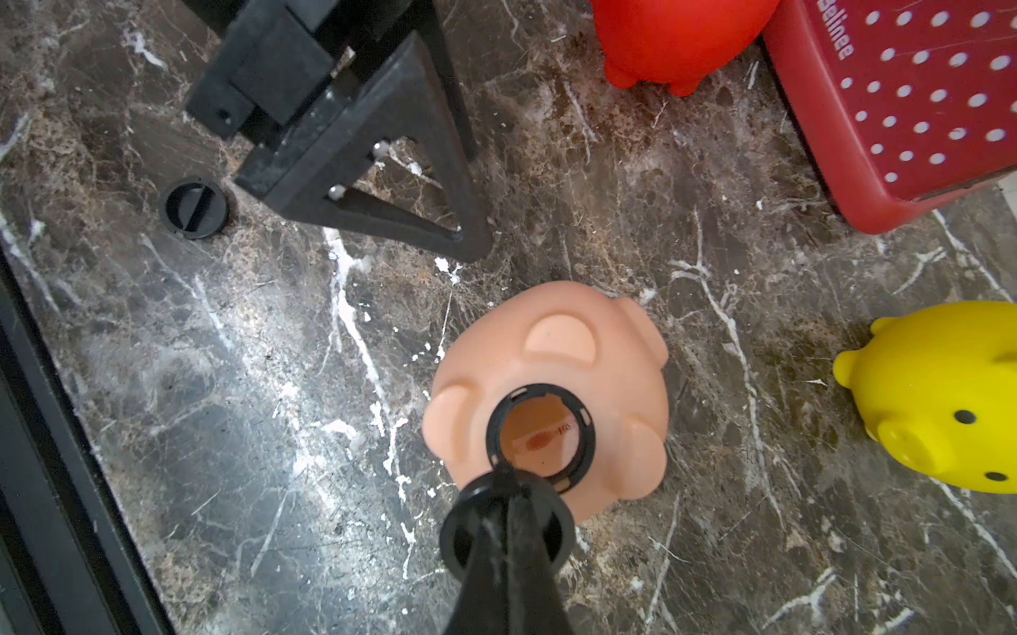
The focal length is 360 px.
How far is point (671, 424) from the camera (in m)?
0.253
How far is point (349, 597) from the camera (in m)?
0.211
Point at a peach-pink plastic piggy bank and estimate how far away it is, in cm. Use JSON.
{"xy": [549, 391], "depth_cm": 14.2}
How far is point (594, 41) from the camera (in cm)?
27.2
